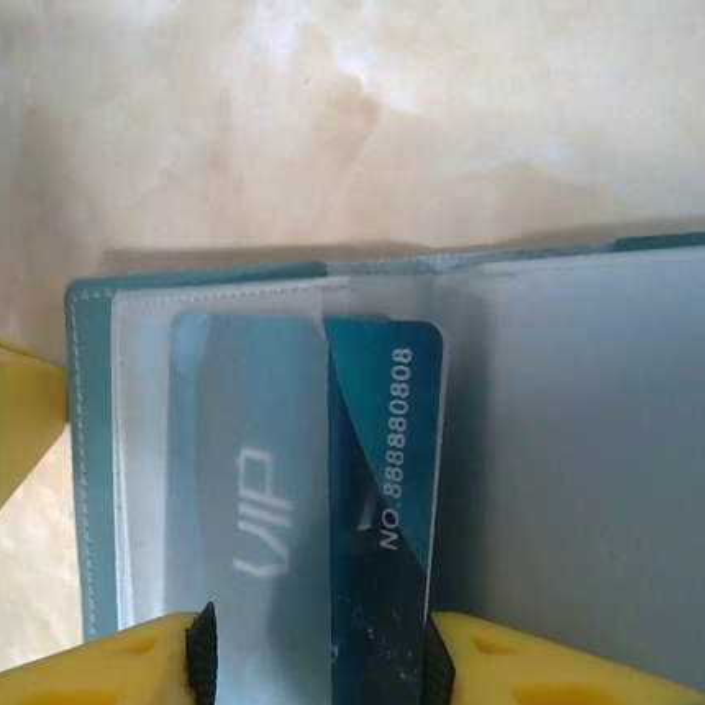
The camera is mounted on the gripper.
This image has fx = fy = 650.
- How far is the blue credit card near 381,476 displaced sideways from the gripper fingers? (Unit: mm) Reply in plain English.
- The TCP must translate sideways to align with the blue credit card near 381,476, by 9 millimetres right.
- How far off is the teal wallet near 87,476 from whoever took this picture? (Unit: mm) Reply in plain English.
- The z-distance from the camera to the teal wallet near 87,476 is 129 millimetres.
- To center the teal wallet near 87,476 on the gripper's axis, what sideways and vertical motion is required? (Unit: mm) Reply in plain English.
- The sideways and vertical offset from the gripper's axis to the teal wallet near 87,476 is 45 millimetres left and 2 millimetres up.
